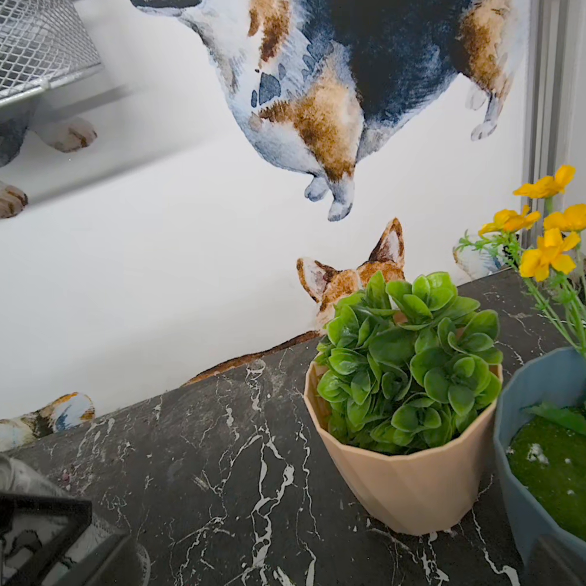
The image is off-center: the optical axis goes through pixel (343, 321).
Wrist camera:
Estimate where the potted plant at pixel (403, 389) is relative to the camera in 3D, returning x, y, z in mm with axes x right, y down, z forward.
[44, 36, 247]
